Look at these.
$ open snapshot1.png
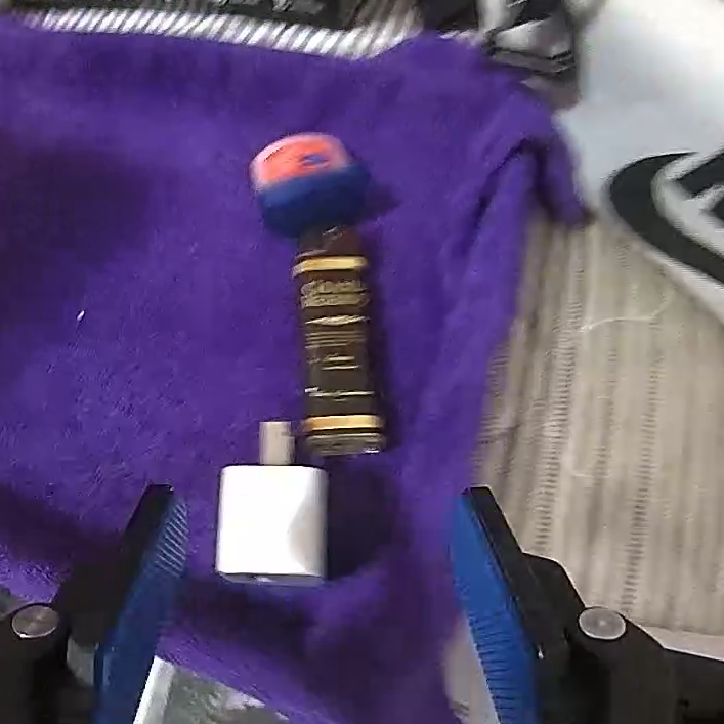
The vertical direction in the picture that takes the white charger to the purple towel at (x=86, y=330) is up.
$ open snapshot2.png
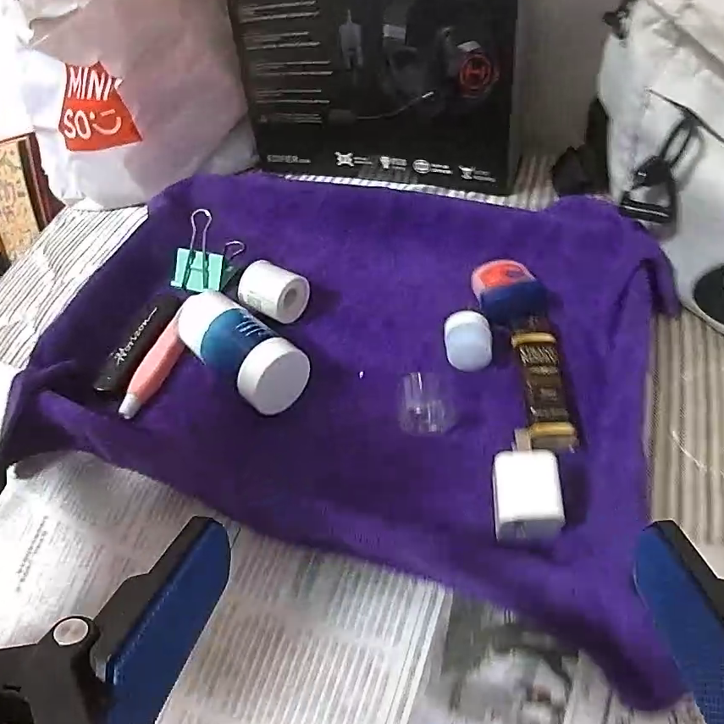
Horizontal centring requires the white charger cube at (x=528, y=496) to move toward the left.
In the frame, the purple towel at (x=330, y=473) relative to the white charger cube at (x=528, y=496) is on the left.
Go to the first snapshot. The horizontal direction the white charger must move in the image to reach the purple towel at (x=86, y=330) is left.
